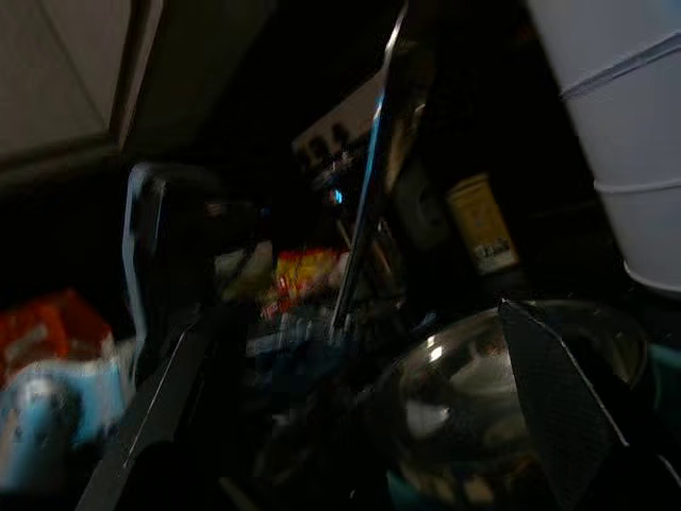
Which one is less deep in the scene, the spot at <679, 91> or the spot at <484, 194>?
Answer: the spot at <679, 91>
If I'm looking through this camera, how far away is the spot at <595, 421>?
Answer: 7.0 centimeters
Would you say the spot at <322, 195> lies more than 100 centimeters from where the camera is? Reply YES or NO.
Answer: NO
Which is the more distant of the spot at <463, 182> and the spot at <149, 169>?
Answer: the spot at <463, 182>
